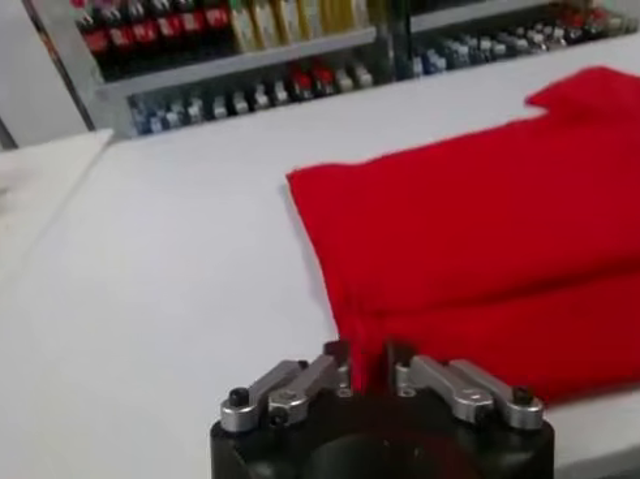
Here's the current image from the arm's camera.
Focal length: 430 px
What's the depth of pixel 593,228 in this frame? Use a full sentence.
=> From where the picture was taken, pixel 593,228 is about 31.9 cm away.
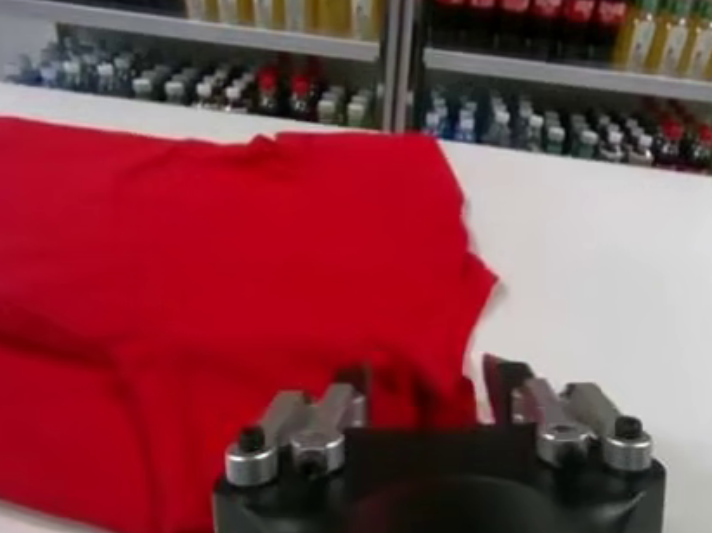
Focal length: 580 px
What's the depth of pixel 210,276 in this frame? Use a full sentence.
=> From where the picture was taken, pixel 210,276 is about 34.6 cm away.
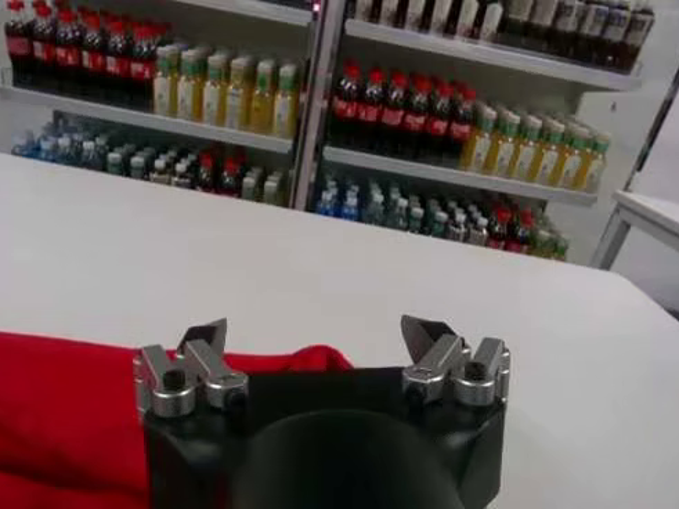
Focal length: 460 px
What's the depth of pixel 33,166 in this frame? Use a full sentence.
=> From where the picture was taken, pixel 33,166 is about 61.0 cm away.
